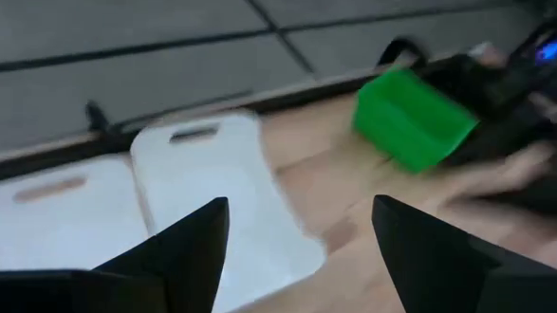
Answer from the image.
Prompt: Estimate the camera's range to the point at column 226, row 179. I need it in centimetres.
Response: 37.7

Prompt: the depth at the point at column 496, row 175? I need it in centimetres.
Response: 52.3

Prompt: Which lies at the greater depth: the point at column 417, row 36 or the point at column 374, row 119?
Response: point at column 417, row 36

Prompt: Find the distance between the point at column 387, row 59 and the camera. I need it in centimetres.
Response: 67.5

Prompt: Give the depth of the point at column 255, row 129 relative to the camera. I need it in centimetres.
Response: 35.3

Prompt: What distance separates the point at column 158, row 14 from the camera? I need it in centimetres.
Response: 202.8

